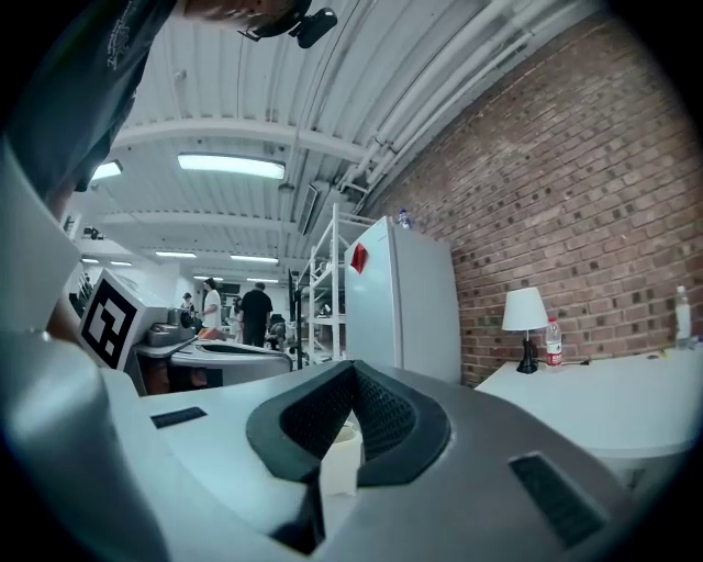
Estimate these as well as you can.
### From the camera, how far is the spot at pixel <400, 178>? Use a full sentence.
In camera coordinates, the spot at pixel <400, 178> has a depth of 1577 millimetres.

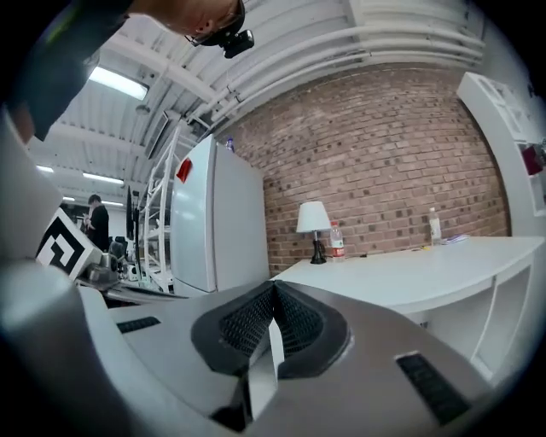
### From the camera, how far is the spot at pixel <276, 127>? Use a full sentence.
In camera coordinates, the spot at pixel <276, 127> has a depth of 1142 millimetres.

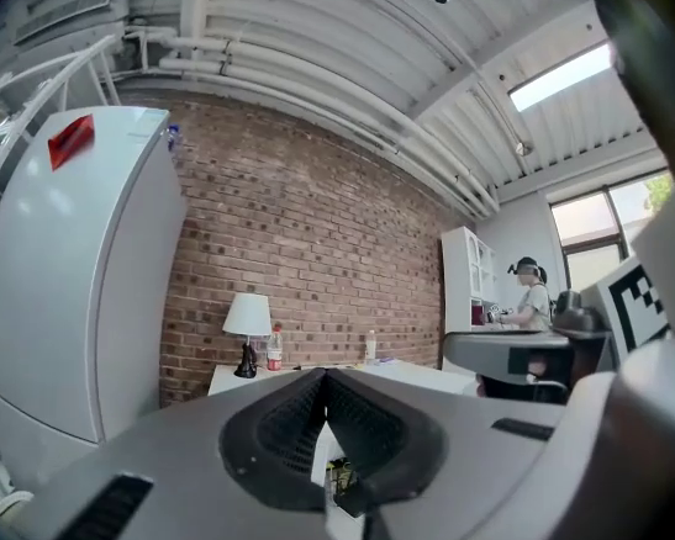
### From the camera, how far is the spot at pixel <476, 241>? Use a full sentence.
In camera coordinates, the spot at pixel <476, 241> has a depth of 1730 millimetres.

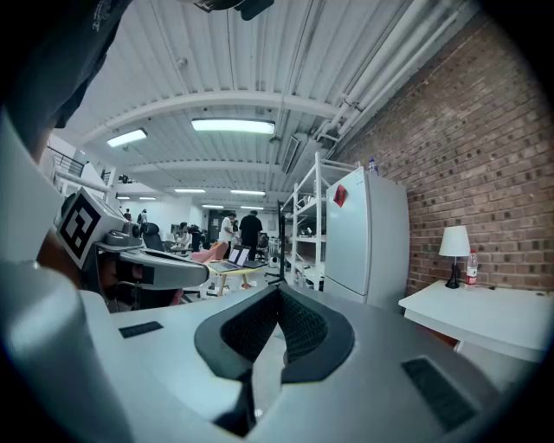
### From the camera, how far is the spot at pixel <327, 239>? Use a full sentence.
In camera coordinates, the spot at pixel <327, 239> has a depth of 1162 millimetres.

